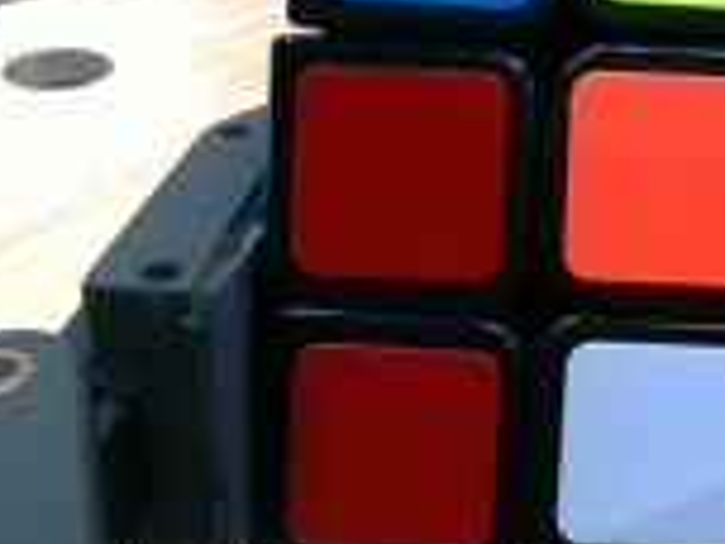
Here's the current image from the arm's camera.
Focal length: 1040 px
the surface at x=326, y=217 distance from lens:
8.3 cm
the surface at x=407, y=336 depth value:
8.4 cm
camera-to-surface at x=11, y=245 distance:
37.4 cm
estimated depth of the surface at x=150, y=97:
47.3 cm
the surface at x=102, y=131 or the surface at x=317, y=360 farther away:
the surface at x=102, y=131
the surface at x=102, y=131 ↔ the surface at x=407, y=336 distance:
38.4 cm
